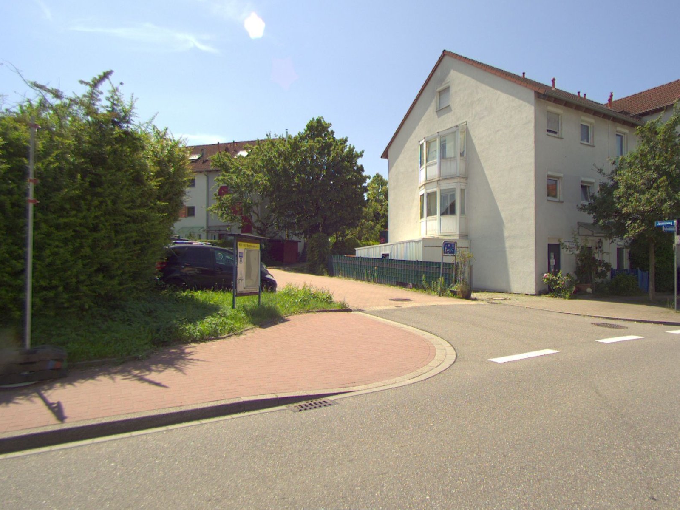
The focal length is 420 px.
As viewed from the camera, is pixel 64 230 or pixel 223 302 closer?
pixel 64 230

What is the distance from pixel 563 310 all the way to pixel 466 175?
10.2 meters

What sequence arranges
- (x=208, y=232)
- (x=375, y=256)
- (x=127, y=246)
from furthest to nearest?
(x=208, y=232)
(x=375, y=256)
(x=127, y=246)

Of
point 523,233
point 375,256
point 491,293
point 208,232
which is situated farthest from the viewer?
point 208,232

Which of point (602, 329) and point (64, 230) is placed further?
point (602, 329)

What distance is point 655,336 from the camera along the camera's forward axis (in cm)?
840

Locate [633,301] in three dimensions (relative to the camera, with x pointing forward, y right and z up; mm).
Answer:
(14729, 10472, -1575)

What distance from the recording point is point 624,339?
25.9 feet

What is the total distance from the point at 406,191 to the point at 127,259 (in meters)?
19.3

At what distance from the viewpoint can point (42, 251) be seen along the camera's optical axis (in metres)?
5.96

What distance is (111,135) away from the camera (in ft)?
23.0

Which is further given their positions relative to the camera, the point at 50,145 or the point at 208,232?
the point at 208,232

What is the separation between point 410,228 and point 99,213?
63.7 feet

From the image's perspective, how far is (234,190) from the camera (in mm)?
38633

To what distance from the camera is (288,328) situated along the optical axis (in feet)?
27.1

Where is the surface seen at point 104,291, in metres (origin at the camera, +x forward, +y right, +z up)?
(7.21, -4.02, -0.60)

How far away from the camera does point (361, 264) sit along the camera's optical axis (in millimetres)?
22846

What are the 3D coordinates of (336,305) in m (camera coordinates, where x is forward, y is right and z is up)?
(11.25, -0.10, -1.31)

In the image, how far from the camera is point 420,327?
8.84 meters

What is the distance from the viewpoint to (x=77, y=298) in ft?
21.3

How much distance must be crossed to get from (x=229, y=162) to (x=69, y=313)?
31.1m

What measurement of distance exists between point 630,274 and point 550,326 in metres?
12.9

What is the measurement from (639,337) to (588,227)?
1187 cm
